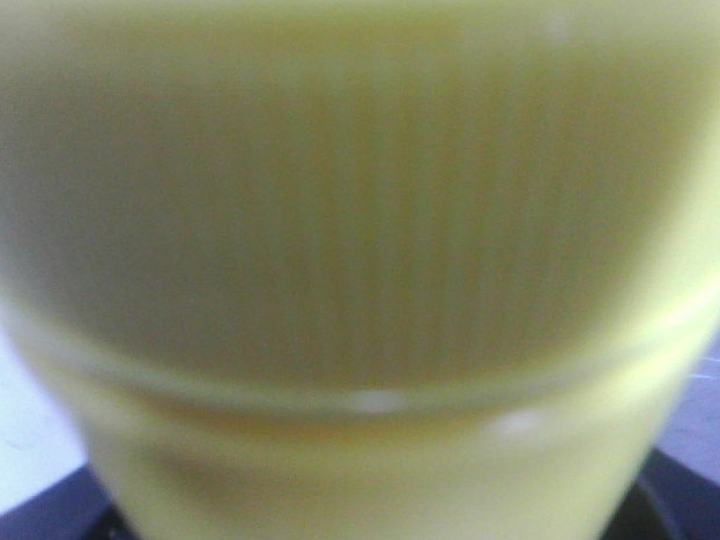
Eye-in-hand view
### Can you tell how far the surface at 271,453 is from the camera (inches)?
I'd say 3.4 inches.

### What depth would a depth sensor at the camera report for the surface at 35,140 (inches)?
I'd estimate 4.7 inches.

### Tell me if the surface at 162,405 is farther away than the surface at 448,288.
no

### distance from camera to the surface at 568,185 (inches)?
5.4 inches.

